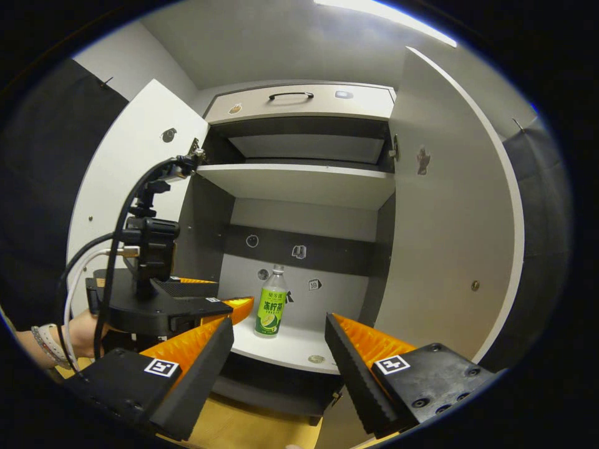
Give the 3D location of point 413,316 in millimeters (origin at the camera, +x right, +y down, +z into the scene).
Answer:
(138, 119, 183)

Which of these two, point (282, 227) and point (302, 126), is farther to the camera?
point (282, 227)

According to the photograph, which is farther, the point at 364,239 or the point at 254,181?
the point at 364,239

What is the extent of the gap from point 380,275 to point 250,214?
456mm

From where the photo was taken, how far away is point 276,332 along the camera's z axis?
44.8cm

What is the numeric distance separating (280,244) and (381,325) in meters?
0.420

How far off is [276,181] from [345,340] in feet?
1.426

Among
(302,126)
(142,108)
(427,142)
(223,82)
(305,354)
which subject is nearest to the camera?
(427,142)

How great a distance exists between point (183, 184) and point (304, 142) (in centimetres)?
36.6

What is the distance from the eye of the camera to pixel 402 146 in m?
0.294

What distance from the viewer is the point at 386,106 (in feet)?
1.226

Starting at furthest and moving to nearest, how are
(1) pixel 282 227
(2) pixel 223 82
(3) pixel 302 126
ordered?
(2) pixel 223 82
(1) pixel 282 227
(3) pixel 302 126

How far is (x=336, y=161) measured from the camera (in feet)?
2.186

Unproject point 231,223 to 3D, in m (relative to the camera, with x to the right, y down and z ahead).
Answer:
(-0.235, -0.004, 0.659)

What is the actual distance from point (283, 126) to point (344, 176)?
22.8cm

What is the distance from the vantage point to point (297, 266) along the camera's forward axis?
23.62 inches

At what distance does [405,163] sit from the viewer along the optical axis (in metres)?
0.284

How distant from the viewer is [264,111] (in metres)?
0.419

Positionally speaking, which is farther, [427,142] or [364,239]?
[364,239]

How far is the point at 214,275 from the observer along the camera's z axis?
0.605 metres

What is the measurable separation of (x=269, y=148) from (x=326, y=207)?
28.7 cm

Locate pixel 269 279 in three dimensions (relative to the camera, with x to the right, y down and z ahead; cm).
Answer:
(-7.2, 15.6, 47.4)

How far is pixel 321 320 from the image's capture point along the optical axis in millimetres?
556
